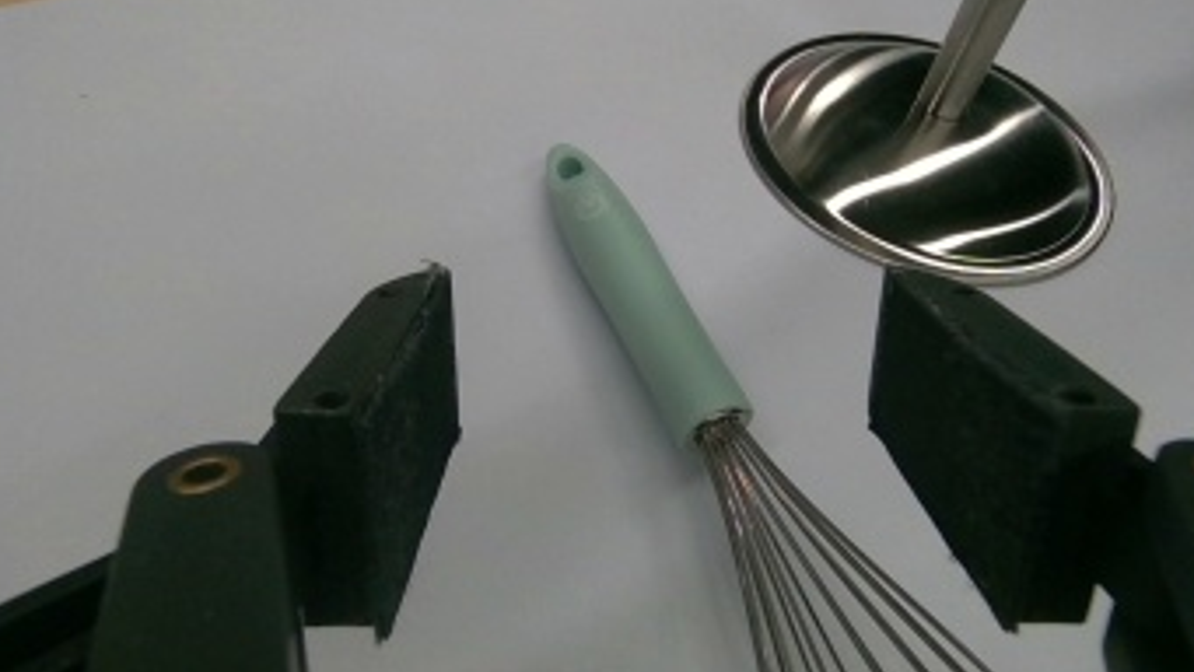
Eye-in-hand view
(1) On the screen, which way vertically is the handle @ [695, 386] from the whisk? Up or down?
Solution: up
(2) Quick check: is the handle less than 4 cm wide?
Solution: yes
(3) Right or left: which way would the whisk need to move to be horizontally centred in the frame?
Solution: left
